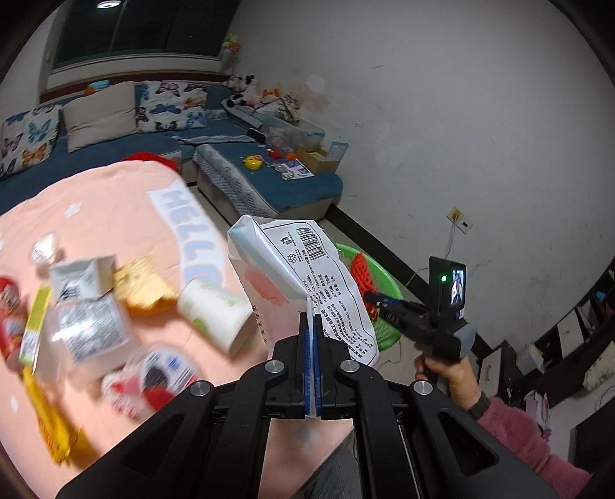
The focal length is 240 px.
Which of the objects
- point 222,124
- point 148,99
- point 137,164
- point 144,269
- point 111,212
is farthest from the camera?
point 222,124

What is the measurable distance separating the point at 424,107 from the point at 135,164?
1.51 metres

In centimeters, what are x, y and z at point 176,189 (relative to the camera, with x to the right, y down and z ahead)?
(-28.4, -15.8, 44.3)

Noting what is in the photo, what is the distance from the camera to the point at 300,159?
153.7 cm

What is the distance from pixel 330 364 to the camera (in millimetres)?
84

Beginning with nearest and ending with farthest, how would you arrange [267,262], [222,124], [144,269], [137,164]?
[267,262], [144,269], [137,164], [222,124]

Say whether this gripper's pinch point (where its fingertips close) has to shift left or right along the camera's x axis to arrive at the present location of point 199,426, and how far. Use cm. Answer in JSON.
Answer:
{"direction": "left", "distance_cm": 3.0}

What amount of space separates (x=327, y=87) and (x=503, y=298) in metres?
1.97

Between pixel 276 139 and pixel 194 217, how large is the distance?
1399 mm

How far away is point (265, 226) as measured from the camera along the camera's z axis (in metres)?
0.15

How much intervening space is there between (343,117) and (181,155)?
1.15 metres

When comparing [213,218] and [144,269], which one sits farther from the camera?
[213,218]

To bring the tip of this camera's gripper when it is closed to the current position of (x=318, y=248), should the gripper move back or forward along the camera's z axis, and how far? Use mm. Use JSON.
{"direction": "forward", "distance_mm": 29}

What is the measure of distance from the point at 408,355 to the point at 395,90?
5.430 feet

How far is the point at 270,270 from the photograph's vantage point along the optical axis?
0.445ft

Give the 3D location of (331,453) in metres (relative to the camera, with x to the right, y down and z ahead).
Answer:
(0.030, 0.233, 0.216)

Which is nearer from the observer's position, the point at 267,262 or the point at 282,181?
the point at 267,262

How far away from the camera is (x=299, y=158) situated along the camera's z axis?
1.54 meters

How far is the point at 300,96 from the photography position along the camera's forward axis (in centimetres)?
158.8

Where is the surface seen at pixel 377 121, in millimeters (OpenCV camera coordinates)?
(471, -934, 1332)

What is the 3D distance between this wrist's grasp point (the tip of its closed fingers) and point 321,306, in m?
0.01

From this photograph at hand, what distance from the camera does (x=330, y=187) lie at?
153.6 cm

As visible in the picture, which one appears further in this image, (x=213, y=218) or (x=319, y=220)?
(x=319, y=220)

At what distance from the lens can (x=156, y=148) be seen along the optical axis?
3.825ft

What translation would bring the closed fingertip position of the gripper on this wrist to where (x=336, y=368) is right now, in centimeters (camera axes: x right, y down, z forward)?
(1.1, 0.4, -5.1)

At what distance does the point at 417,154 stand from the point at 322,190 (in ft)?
2.19

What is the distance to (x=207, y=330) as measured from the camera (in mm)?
233
